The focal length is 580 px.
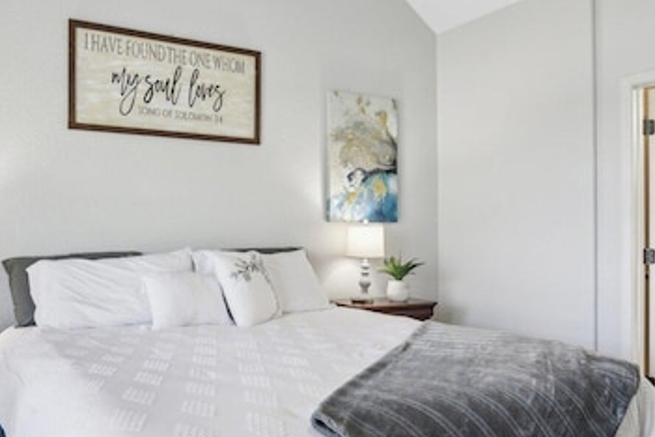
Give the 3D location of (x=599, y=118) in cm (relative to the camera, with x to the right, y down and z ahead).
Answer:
(161, -60, 382)

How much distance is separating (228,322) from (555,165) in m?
2.42

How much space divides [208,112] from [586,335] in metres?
2.70

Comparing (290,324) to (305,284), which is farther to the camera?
(305,284)

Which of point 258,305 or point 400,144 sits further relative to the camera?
point 400,144

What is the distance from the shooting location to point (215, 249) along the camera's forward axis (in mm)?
3510

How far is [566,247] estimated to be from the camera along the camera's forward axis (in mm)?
3937

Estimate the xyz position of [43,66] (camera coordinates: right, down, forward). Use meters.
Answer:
(-1.54, -0.83, 2.93)

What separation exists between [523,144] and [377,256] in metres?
1.25

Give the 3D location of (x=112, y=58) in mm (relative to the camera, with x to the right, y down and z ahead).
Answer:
(-1229, -910, 3152)

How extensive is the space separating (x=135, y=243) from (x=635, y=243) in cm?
290

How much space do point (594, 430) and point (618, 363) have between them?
0.39 meters

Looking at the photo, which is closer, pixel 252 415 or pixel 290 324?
pixel 252 415

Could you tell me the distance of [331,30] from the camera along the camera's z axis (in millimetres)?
4162

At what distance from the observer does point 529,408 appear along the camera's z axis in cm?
171

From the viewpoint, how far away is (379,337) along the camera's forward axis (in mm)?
2511

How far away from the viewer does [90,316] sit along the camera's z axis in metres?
2.57

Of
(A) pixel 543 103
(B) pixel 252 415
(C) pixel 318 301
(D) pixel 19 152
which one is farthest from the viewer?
(A) pixel 543 103

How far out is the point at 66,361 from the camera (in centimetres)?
188

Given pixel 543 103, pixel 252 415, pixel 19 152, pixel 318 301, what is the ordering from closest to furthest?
pixel 252 415 → pixel 19 152 → pixel 318 301 → pixel 543 103

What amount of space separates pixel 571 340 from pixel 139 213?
281 cm

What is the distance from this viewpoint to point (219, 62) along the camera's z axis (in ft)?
11.7

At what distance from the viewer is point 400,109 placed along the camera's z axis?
14.9 ft
